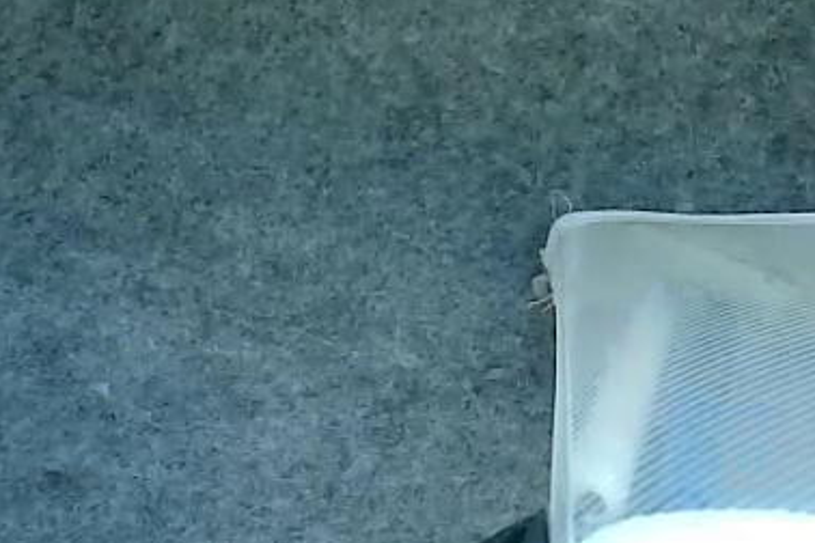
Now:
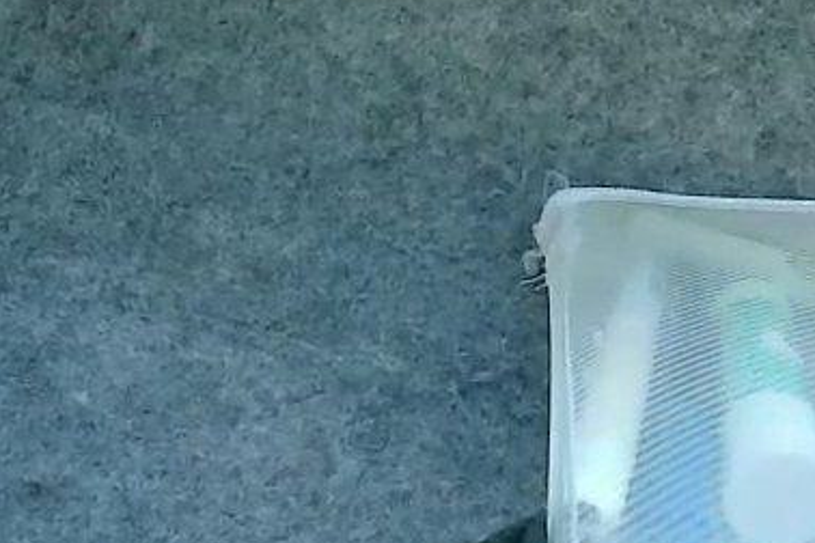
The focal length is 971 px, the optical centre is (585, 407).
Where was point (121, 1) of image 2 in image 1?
[147, 0]
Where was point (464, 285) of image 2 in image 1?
[479, 284]
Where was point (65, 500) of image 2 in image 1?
[86, 490]
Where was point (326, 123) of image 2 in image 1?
[346, 124]
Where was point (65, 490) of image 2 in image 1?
[86, 479]
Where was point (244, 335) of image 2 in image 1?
[263, 329]
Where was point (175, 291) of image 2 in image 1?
[196, 286]
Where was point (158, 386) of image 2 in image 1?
[178, 379]
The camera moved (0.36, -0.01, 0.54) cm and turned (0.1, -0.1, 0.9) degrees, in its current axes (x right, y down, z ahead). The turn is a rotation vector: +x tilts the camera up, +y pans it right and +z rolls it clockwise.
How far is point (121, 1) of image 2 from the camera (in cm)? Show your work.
In image 1: (147, 0)
Lens distortion: small
Without the rotation = (147, 0) rotated by (-0.1, 0.1, -0.9) degrees = (143, 9)
Disparity in x = 143 − 121 = 22 px
Pixels from centre = 143 − 585 = -442 px
Depth = (focal length × move right − pixels from centre × move ahead) / disparity = (971 × 0.36 − (-442) × 0.54) / 22 = (349.56 − (-238.68)) / 22 = 588.24 / 22 = 26.7 cm
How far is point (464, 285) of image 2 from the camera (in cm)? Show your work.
In image 1: (479, 284)
Lens distortion: small
Without the rotation = (479, 284) rotated by (-0.1, 0.1, -0.9) degrees = (479, 287)
Disparity in x = 479 − 464 = 15 px
Pixels from centre = 479 − 585 = -106 px
Depth = (focal length × move right − pixels from centre × move ahead) / disparity = (971 × 0.36 − (-106) × 0.54) / 15 = (349.56 − (-57.24)) / 15 = 406.8 / 15 = 27.1 cm
